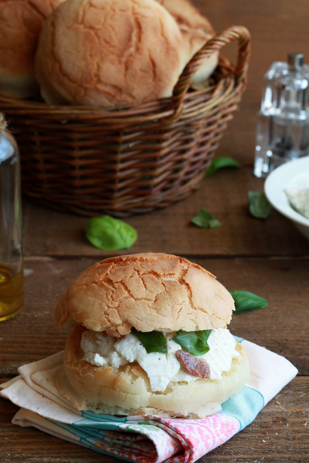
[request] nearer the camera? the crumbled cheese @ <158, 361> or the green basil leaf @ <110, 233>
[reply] The crumbled cheese is nearer the lens.
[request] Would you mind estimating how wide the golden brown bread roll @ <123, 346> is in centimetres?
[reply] That'd be about 10.5 cm.
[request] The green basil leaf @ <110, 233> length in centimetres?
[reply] My estimate is 4.2 cm.
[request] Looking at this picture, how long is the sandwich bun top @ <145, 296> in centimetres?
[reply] Around 9.1 cm long.
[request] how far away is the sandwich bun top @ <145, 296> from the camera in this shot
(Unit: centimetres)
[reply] It's about 38.8 cm away.
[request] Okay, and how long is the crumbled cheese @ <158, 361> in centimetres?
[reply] It measures roughly 8.1 cm.
